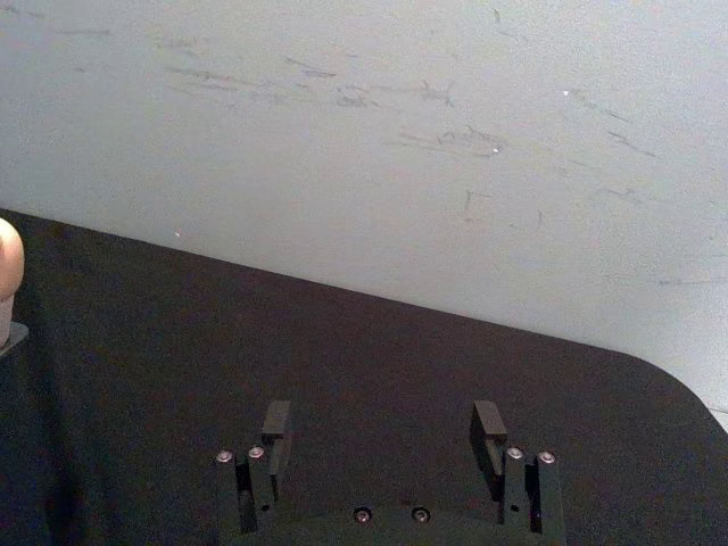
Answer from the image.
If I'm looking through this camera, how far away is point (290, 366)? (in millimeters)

Around 319 millimeters.

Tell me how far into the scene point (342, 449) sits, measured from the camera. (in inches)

I'd estimate 10.7 inches.

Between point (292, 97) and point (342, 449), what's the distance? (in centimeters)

Roughly 26.3 centimeters.

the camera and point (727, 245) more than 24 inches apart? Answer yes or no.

No

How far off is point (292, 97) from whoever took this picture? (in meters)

Around 0.352 meters.

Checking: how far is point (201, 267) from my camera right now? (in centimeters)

Depth: 39.7 centimeters.

